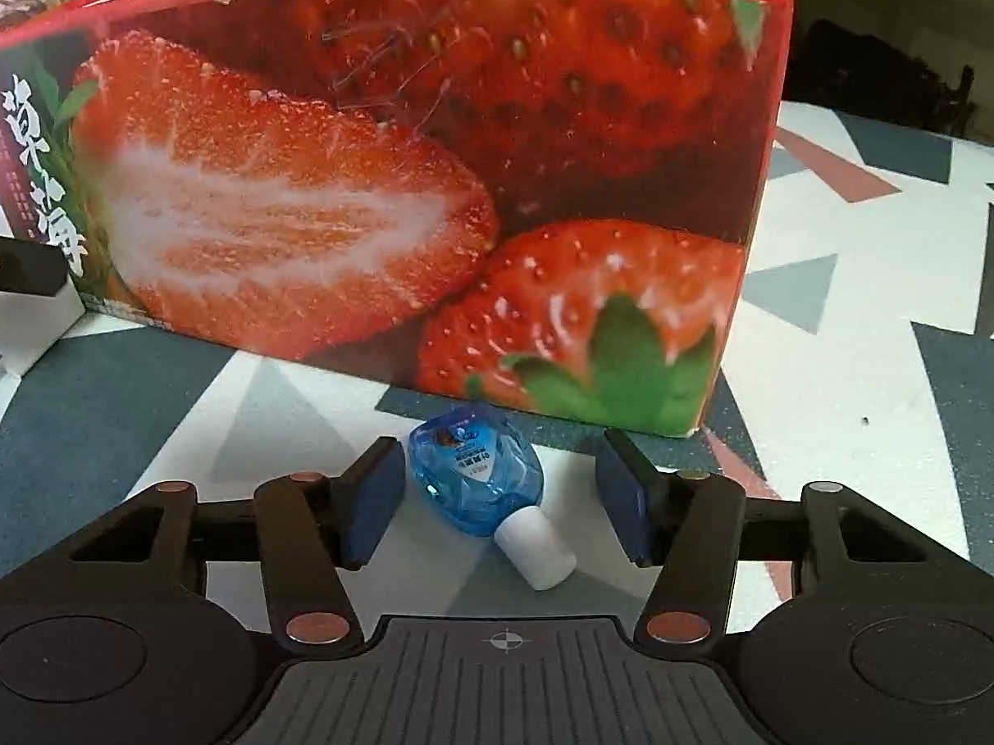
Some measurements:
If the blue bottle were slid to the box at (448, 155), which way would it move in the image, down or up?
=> up
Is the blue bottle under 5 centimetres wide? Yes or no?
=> yes
